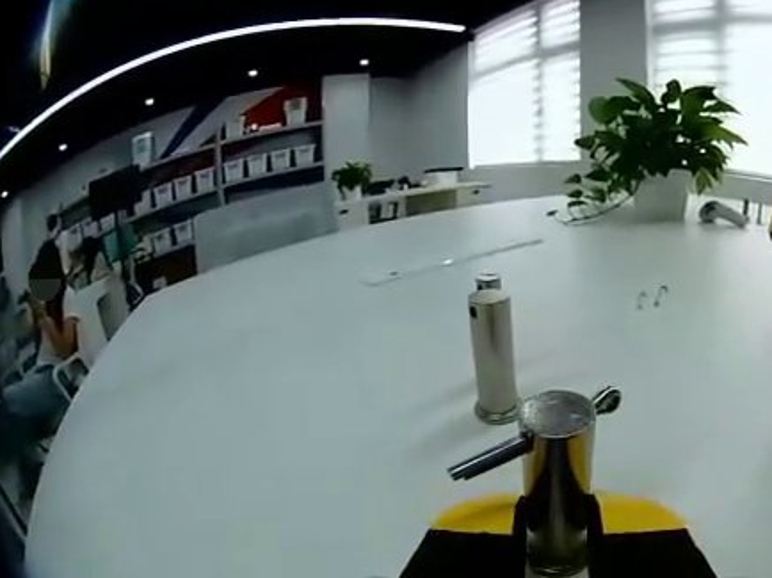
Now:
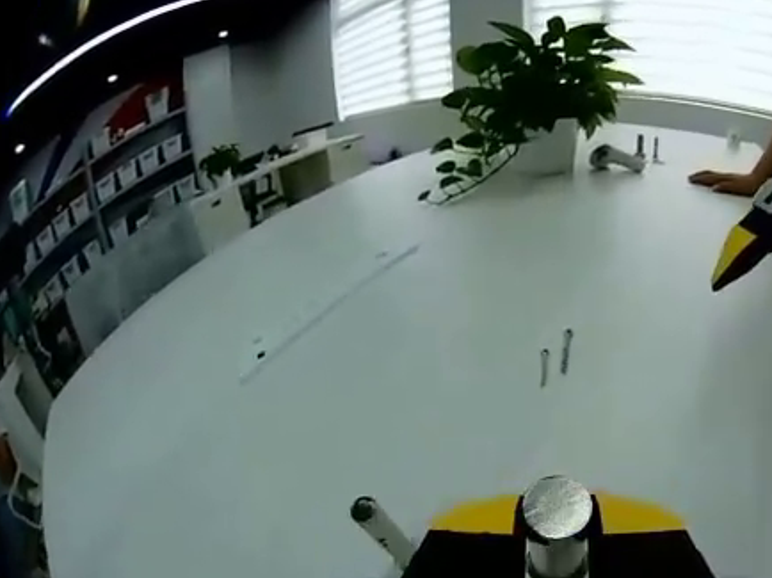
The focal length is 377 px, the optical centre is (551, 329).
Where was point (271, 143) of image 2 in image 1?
[402, 174]
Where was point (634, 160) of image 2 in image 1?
[738, 216]
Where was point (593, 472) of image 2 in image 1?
[670, 356]
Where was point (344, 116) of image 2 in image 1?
[474, 164]
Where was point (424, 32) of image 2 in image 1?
[555, 96]
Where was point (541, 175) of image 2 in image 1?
[656, 219]
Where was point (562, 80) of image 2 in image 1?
[678, 139]
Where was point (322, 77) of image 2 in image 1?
[457, 123]
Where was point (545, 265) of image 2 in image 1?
[650, 261]
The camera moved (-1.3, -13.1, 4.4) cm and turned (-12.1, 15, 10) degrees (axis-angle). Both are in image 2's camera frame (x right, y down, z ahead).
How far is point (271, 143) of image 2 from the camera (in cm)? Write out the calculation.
Match in image 1: (402, 174)
Lens distortion: too large to triangulate
Depth ≈ 342.9 cm
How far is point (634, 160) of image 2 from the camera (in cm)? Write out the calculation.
Match in image 1: (738, 216)
Lens distortion: too large to triangulate
Depth ≈ 78.7 cm
